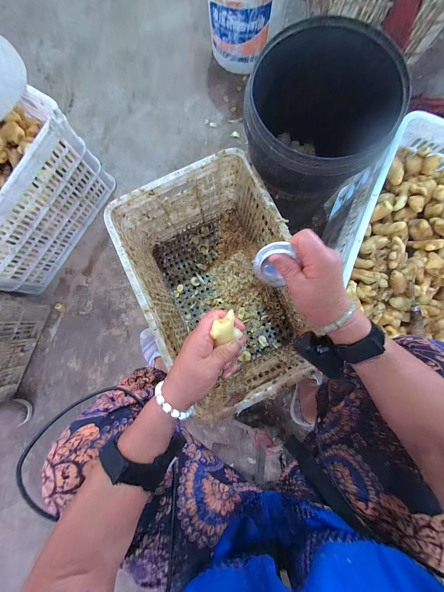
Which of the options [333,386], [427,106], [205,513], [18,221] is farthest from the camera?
[427,106]

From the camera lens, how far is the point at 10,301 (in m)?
0.611

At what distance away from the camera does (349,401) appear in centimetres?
35.1

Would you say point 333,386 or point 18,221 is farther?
point 18,221

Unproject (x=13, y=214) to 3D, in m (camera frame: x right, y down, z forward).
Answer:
(-0.532, -0.208, 0.545)

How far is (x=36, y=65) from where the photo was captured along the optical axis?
83.7 centimetres

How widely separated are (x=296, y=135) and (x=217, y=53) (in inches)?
18.68

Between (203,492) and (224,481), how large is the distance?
0.057 metres

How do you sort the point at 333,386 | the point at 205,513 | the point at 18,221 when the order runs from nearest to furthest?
the point at 205,513 < the point at 333,386 < the point at 18,221

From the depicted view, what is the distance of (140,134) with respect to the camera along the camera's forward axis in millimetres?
808

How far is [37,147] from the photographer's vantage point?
0.516 m

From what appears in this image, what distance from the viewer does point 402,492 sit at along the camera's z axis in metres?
0.291

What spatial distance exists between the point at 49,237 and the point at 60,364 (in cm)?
42.0

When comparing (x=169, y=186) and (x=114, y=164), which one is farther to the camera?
(x=114, y=164)

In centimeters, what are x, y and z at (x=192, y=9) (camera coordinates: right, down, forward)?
(-11.3, -110.1, 82.5)

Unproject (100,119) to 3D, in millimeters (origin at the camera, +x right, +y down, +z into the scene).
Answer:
(-469, -679, 826)

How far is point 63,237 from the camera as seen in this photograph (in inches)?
28.27

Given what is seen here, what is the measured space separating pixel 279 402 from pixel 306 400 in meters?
0.142

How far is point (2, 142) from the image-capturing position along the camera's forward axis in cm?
54.7

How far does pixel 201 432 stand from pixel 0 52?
3.685 ft

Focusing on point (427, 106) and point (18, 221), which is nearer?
point (18, 221)

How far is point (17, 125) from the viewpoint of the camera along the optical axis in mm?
575

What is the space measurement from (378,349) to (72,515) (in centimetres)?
36.7
